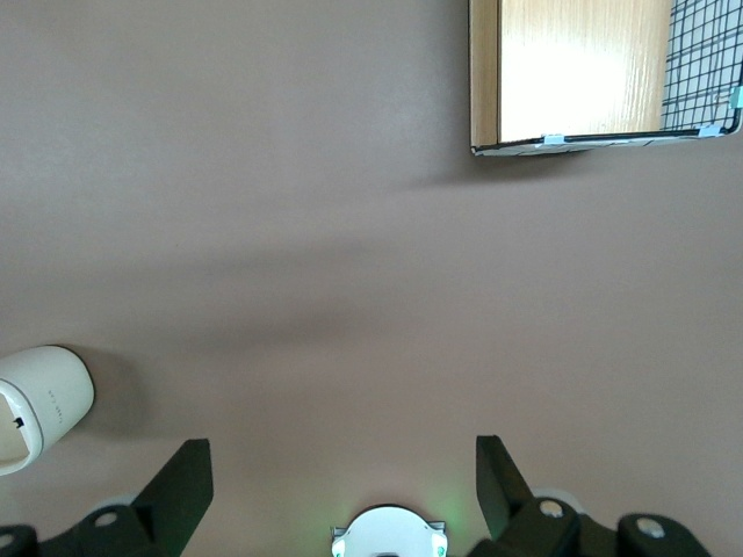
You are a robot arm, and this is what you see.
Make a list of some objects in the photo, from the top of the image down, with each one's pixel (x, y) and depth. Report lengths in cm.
wooden box with wire mesh: [547, 76]; 41.6 cm
white cup: [44, 390]; 57.5 cm

